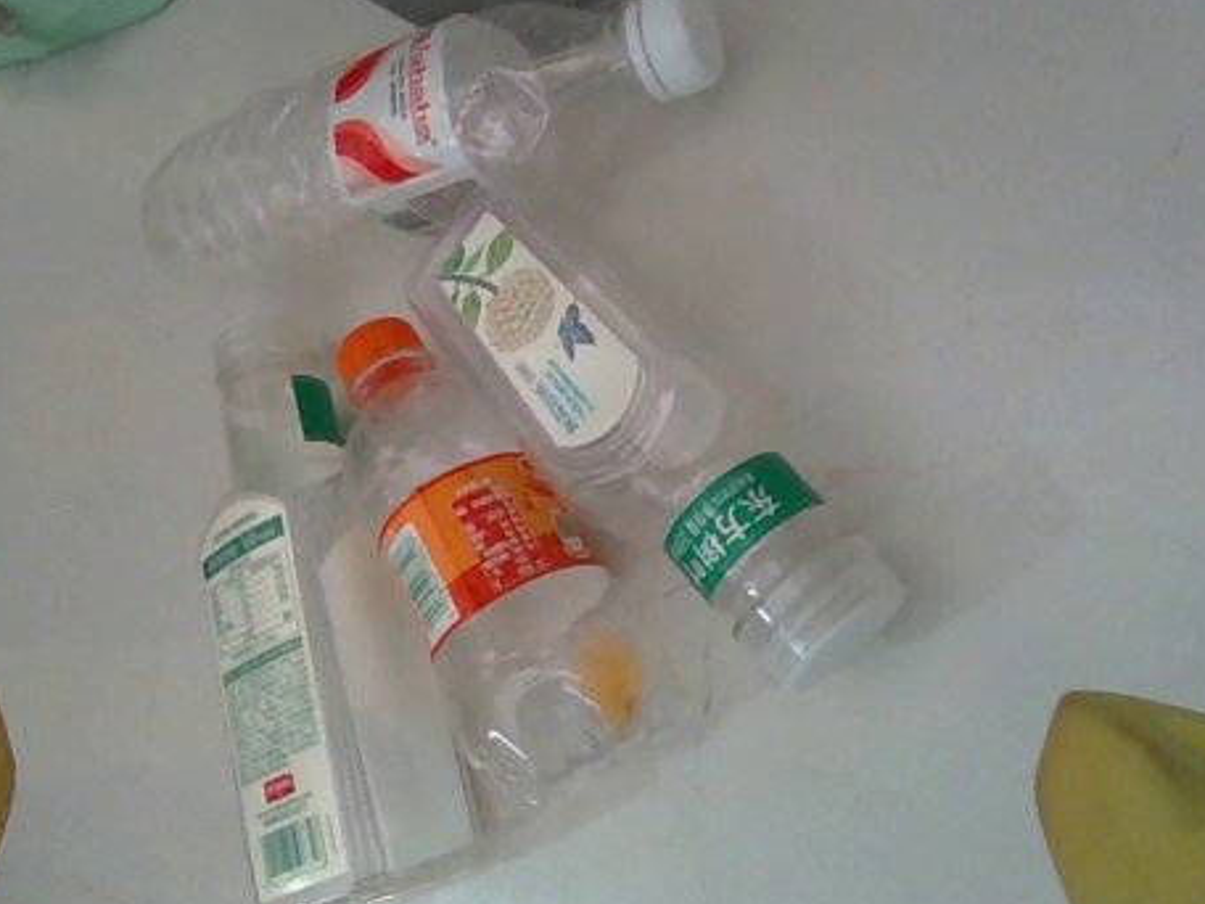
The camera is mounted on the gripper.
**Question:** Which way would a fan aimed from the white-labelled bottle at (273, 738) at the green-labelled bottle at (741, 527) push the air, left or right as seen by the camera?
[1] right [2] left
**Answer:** [1] right

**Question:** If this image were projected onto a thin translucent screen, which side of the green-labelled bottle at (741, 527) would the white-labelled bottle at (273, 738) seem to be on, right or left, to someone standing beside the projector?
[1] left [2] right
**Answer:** [1] left

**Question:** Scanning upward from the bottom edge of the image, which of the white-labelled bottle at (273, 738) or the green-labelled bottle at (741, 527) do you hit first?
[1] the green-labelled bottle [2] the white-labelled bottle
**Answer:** [2] the white-labelled bottle

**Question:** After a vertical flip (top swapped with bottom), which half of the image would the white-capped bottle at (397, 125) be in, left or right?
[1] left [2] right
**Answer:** [1] left

